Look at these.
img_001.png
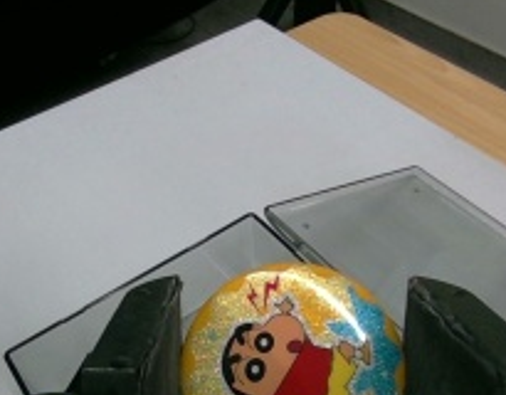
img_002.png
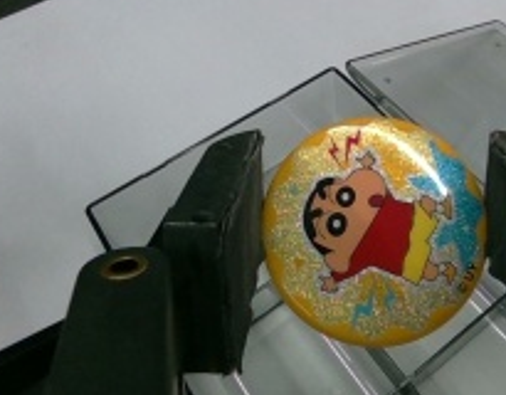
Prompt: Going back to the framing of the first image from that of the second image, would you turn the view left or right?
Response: Right.

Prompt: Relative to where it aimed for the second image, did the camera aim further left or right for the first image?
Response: Right.

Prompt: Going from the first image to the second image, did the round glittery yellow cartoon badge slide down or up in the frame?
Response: Up.

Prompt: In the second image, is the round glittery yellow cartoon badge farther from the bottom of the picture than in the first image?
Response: Yes.

